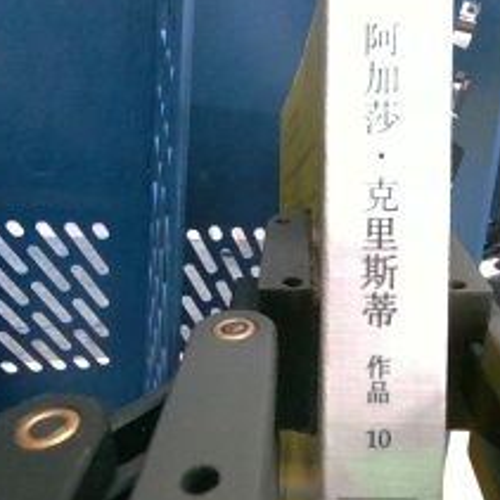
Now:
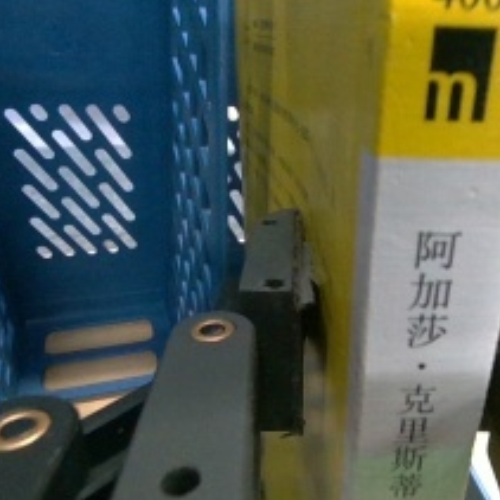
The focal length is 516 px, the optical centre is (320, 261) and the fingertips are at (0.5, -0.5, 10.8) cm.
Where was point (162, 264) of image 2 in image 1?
[133, 382]
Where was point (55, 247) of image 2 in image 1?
[21, 362]
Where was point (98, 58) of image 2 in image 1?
[80, 178]
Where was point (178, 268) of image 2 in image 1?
[148, 387]
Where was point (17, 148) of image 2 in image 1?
out of view
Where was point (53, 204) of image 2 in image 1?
[22, 319]
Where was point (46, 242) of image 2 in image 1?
[11, 357]
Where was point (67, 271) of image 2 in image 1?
[31, 387]
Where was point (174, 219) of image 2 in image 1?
[147, 339]
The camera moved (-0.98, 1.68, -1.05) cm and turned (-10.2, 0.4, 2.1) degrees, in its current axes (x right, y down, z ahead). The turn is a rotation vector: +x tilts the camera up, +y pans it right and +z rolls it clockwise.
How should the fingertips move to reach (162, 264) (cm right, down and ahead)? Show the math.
Same point in image 1: (133, 382)
Lens distortion: small
With the camera's turn undone = (133, 382) rotated by (10.2, -0.4, -2.1) degrees = (137, 295)
Parallax in y = 295 - 264 = 31 px
Pixels from centre = 295 - 261 = 34 px
Depth = (focal length * move down - pixels from centre * move ahead) / parallax = (516 * 1.68 - 34 * (-1.05)) / 31 = (866.88 - (-35.7)) / 31 = 902.58 / 31 = 29.1 cm
Right of the camera = (x - centre x) * depth / focal length = (162 - 320) * 29.1 / 516 = -8.9 cm
Down from the camera = (y - centre y) * depth / focal length = (264 - 261) * 29.1 / 516 = 0.2 cm
Offset = (right, down, depth) - fingertips = (-8.9, 0.2, 29.1) - (0.5, -0.5, 10.8) = (-9.4, 0.7, 18.3) cm
If I closed now, would that point be between the fingertips? no
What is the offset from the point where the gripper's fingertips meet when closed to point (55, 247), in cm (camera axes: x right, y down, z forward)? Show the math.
Same point in image 1: (21, 362)
Lens distortion: small
With the camera's turn undone = (21, 362) rotated by (10.2, -0.4, -2.1) degrees = (25, 280)
Parallax in y = 280 - 247 = 33 px
Pixels from centre = 280 - 261 = 19 px
Depth = (focal length * move down - pixels from centre * move ahead) / parallax = (516 * 1.68 - 19 * (-1.05)) / 33 = (866.88 - (-19.95)) / 33 = 886.83 / 33 = 26.9 cm
Right of the camera = (x - centre x) * depth / focal length = (55 - 320) * 26.9 / 516 = -13.8 cm
Down from the camera = (y - centre y) * depth / focal length = (247 - 261) * 26.9 / 516 = -0.7 cm
Offset = (right, down, depth) - fingertips = (-13.8, -0.7, 26.9) - (0.5, -0.5, 10.8) = (-14.3, -0.2, 16.1) cm
If I closed now, would that point be between the fingertips? no
